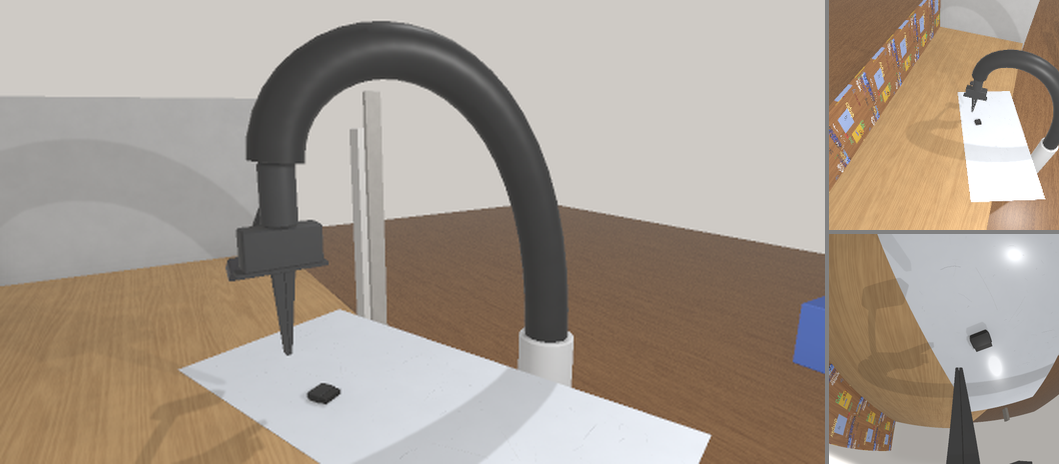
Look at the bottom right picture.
The spot at pixel 858,355 is at a depth of 0.247 m.
Between the spot at pixel 858,355 and the plug @ 981,340, the distance is 0.308 m.
The camera sees the plug @ 981,340 at a depth of 0.180 m.
Comparing the spot at pixel 963,351 with the spot at pixel 995,332, the object at greater depth is the spot at pixel 963,351.
